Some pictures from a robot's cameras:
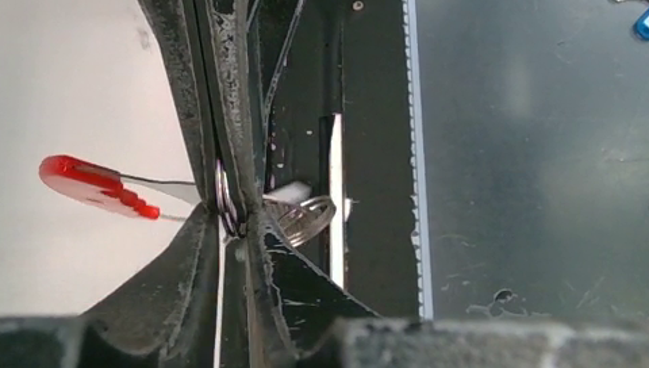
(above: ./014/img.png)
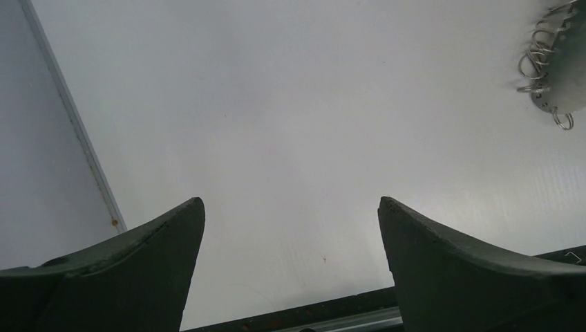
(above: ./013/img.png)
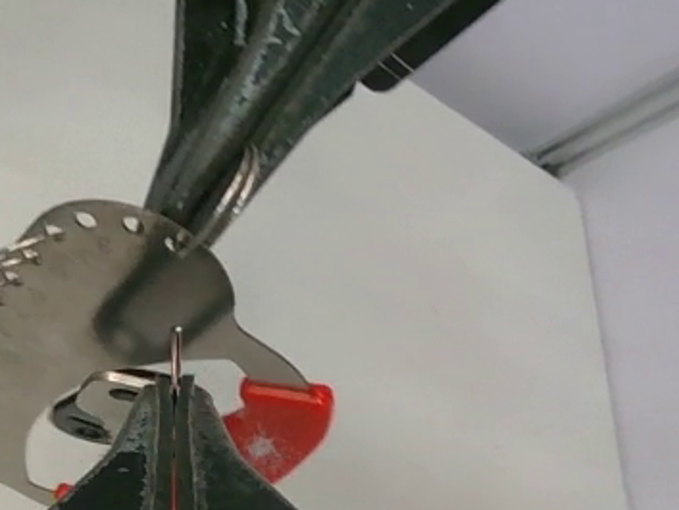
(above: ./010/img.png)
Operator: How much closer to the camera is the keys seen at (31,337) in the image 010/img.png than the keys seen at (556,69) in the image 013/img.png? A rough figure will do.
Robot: 10 centimetres
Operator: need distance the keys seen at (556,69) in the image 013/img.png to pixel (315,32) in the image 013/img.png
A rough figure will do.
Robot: 22 centimetres
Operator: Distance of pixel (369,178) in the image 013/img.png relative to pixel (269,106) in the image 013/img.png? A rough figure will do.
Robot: 13 centimetres
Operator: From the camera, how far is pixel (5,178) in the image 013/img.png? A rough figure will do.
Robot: 32 centimetres
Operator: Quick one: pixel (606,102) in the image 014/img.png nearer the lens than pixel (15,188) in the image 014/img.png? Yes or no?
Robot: No
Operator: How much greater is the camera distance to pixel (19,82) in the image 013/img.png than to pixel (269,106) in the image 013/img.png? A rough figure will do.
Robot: 5 centimetres
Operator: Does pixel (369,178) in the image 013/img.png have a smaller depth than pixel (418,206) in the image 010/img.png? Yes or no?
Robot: Yes
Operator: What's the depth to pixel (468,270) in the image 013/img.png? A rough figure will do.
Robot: 7 centimetres
